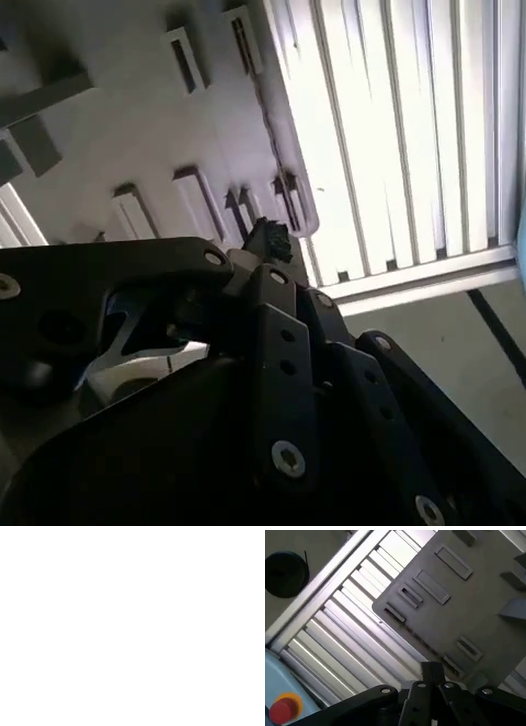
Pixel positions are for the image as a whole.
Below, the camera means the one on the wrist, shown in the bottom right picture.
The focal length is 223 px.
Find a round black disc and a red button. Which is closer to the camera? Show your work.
Round black disc: pixel (284, 572), depth ≈ 110.5 cm
Red button: pixel (284, 708), depth ≈ 27.4 cm
Comparison: 27.4 < 110.5
Closer to the camera: red button
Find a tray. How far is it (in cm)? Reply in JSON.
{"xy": [484, 594], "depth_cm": 31.9}
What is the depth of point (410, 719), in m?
0.08
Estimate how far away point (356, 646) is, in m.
0.33
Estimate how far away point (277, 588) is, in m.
1.11
